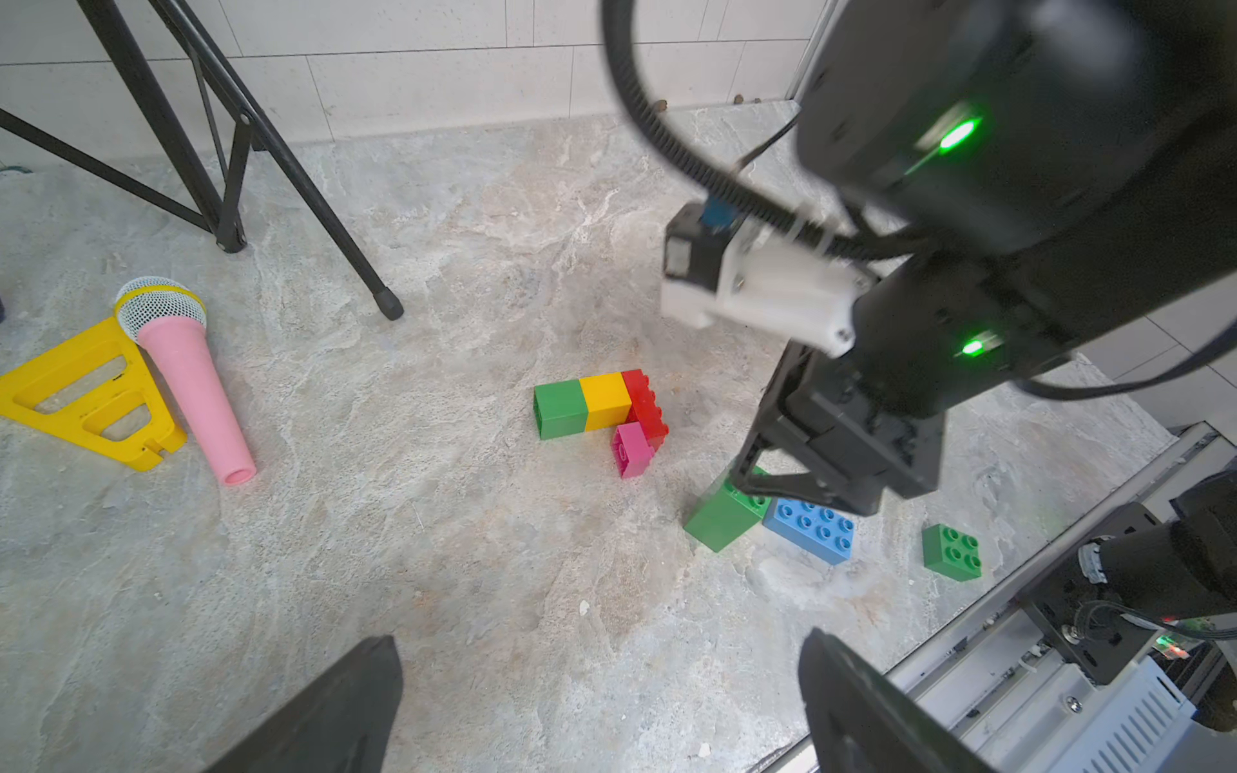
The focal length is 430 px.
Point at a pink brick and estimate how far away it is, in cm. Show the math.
Pixel: (631, 450)
Edge pixels: (623, 424), (641, 474)
Span in the image = √((641 − 623)² + (474 − 424)²) = 53 px
True span ≈ 4.0 cm
Distance = focal length × true span ÷ span in the image = 430 × 4.0 ÷ 53 = 32.5 cm
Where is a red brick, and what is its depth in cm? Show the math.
Pixel: (643, 402)
Edge pixels: (627, 371), (658, 448)
Span in the image = √((658 − 627)² + (448 − 371)²) = 83 px
True span ≈ 6.7 cm
Distance = focal length × true span ÷ span in the image = 430 × 6.7 ÷ 83 = 34.7 cm
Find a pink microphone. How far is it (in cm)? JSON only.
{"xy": [194, 389], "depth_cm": 30.9}
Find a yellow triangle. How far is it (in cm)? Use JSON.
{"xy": [151, 411], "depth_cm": 30.8}
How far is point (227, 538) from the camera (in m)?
0.286
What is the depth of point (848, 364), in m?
0.179
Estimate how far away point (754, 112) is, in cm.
70.2
